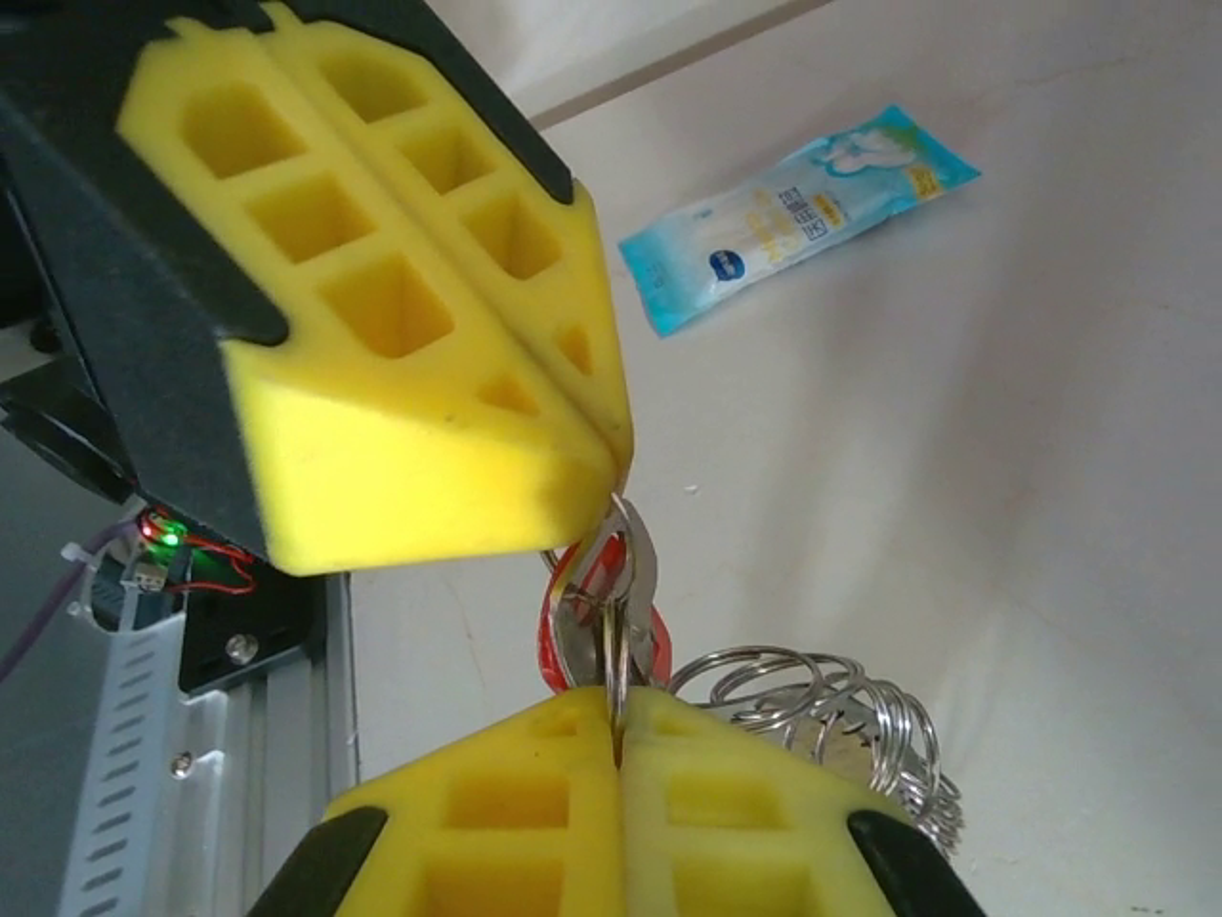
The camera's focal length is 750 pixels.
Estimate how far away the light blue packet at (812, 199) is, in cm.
39.3
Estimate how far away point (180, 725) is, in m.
0.33
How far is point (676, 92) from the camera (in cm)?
53.3
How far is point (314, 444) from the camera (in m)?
0.07
